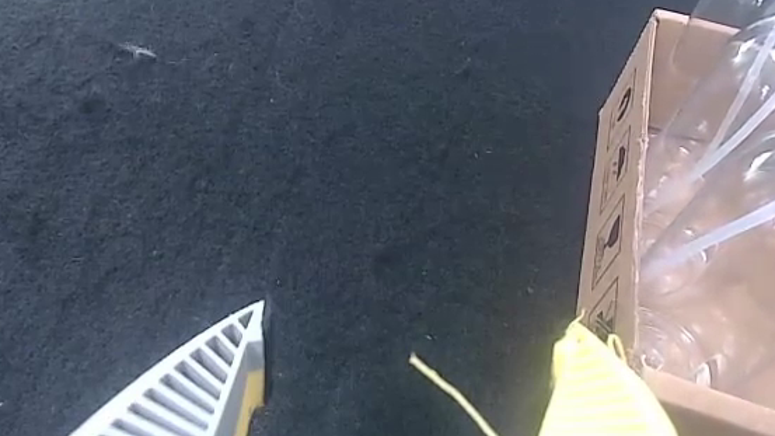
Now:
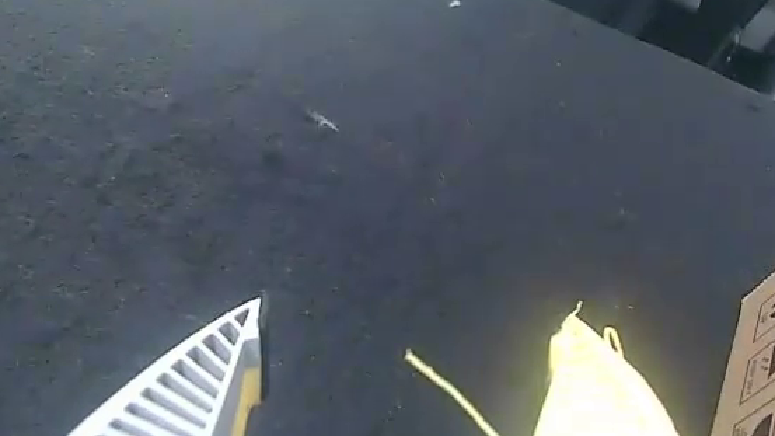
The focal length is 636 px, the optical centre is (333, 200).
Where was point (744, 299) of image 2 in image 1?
[601, 111]
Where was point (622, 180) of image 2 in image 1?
[465, 27]
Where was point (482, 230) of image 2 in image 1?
[329, 118]
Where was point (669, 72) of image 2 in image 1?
out of view
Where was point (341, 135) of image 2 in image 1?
[161, 60]
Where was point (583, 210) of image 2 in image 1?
[429, 69]
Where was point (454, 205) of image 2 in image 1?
[296, 100]
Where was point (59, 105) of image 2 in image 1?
out of view
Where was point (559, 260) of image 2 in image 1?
[412, 125]
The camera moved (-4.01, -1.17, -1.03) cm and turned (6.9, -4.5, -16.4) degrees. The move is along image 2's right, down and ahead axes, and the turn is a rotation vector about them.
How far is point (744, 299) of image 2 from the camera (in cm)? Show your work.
In image 1: (601, 111)
Lens distortion: small
Corrected for the turn = (601, 111) rotated by (-6.9, 4.5, 16.4) degrees = (665, 274)
Shift in x = 665 - 744 = -79 px
Pixels from centre = 665 - 333 = 332 px
Depth = (focal length * move right - pixels from centre * move ahead) / shift = (636 * (-4.01) - 332 * (-1.03)) / (-79) = (-2550.36 - (-341.96)) / (-79) = -2208.4 / (-79) = 28.0 cm
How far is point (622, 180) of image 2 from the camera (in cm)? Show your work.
In image 1: (465, 27)
Lens distortion: small
Corrected for the turn = (465, 27) rotated by (-6.9, 4.5, 16.4) degrees = (547, 154)
Shift in x = 547 - 622 = -75 px
Pixels from centre = 547 - 333 = 214 px
Depth = (focal length * move right - pixels from centre * move ahead) / shift = (636 * (-4.01) - 214 * (-1.03)) / (-75) = (-2550.36 - (-220.42)) / (-75) = -2329.94 / (-75) = 31.1 cm
